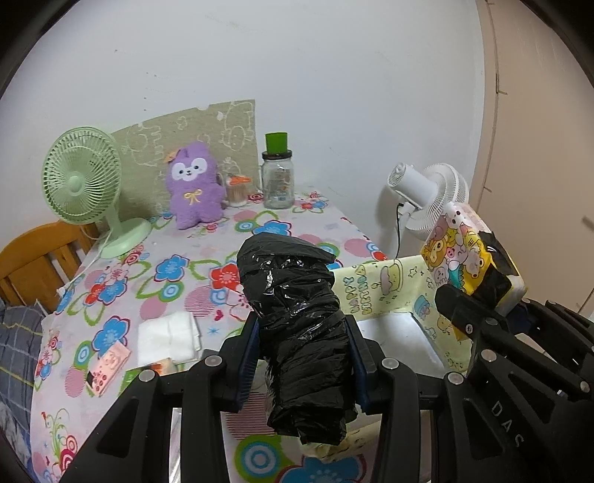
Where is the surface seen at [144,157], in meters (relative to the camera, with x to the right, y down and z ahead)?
(-0.424, -0.280, 0.475)

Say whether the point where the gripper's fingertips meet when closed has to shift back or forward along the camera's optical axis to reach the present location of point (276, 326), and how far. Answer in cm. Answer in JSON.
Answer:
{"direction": "back", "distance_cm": 3.3}

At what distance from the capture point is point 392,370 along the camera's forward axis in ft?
0.232

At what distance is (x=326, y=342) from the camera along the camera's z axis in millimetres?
91

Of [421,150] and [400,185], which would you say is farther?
[421,150]

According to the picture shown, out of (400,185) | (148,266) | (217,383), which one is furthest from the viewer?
(400,185)

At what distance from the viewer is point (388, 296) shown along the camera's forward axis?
0.828ft

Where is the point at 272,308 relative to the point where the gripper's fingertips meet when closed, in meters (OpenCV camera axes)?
(-0.012, -0.013, -0.027)

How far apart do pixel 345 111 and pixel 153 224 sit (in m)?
0.647

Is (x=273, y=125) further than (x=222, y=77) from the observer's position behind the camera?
Yes

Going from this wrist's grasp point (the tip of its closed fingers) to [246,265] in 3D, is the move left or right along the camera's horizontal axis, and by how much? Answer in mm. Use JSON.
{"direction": "left", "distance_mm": 27}

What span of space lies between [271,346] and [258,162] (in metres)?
0.610

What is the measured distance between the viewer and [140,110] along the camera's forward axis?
0.393 meters

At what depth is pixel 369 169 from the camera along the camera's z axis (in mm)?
729

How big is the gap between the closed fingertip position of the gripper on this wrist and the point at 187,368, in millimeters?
193

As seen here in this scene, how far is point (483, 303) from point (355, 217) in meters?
0.774

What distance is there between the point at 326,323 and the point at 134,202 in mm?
689

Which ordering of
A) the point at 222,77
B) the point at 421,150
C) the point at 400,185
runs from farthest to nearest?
the point at 421,150 → the point at 400,185 → the point at 222,77

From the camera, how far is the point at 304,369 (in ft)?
0.263

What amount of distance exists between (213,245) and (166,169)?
30.7 centimetres

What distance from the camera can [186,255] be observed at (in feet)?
1.359

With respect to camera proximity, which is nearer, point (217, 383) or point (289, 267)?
point (217, 383)

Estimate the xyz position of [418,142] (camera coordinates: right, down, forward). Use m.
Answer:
(0.459, -0.454, 0.710)

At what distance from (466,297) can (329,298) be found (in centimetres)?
7.4

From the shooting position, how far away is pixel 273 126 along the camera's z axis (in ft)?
1.826

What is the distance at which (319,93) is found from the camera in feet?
1.737

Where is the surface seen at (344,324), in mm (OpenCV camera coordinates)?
(21, 30, 101)
